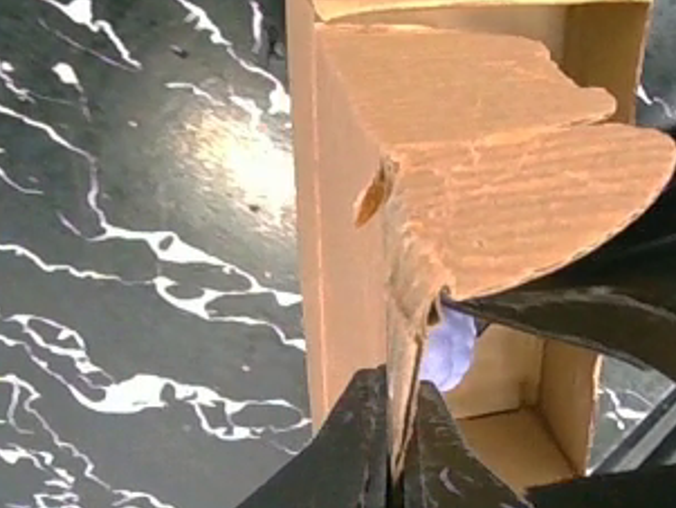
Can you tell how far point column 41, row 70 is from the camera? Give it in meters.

0.296

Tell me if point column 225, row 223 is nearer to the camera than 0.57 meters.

yep

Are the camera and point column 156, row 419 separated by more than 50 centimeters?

nope

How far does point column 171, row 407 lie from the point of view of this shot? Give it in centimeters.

34.4

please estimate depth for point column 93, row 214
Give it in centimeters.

31.4

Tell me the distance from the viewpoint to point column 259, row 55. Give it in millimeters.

296

